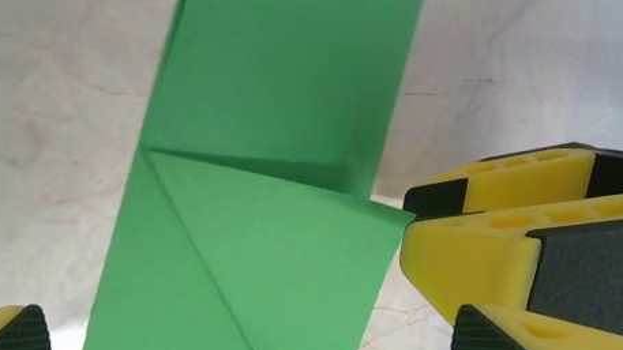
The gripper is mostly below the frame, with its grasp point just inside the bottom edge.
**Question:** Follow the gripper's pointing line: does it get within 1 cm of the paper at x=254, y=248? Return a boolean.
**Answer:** false

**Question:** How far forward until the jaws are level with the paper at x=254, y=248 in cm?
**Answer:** The paper at x=254, y=248 is 6.5 cm ahead.

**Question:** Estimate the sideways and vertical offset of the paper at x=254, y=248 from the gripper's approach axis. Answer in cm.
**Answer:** The gripper should go 0.2 cm to the right and 3.3 cm down.

